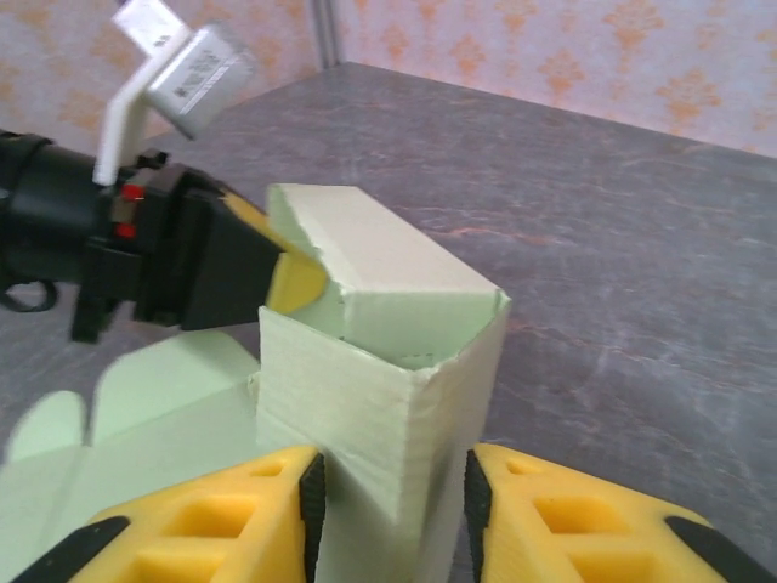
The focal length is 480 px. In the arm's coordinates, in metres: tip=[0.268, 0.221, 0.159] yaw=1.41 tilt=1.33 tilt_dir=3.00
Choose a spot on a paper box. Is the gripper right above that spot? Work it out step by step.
Paper box: at (376, 375)
Spot straight below the gripper: (395, 466)
Offset right in the picture ≈ -0.002 m
Offset up in the picture ≈ 0.004 m
Picture right, in the arm's axes = (cos(yaw), sin(yaw)) = (cos(1.41), sin(1.41)) = (0.160, 0.987)
Picture up, in the arm's axes = (-sin(yaw), cos(yaw)) = (-0.987, 0.160)
Move = offset right · picture right + offset up · picture up = -0.002 · (0.160, 0.987) + 0.004 · (-0.987, 0.160) = (-0.004, -0.001) m
Goal = tip + move = (0.268, 0.221) + (-0.004, -0.001) = (0.264, 0.220) m
Distance to move = √((-0.004)² + (-0.001)²) = 0.004 m
Lined up (within 0.02 m)? 0.004 < 0.02, so yes
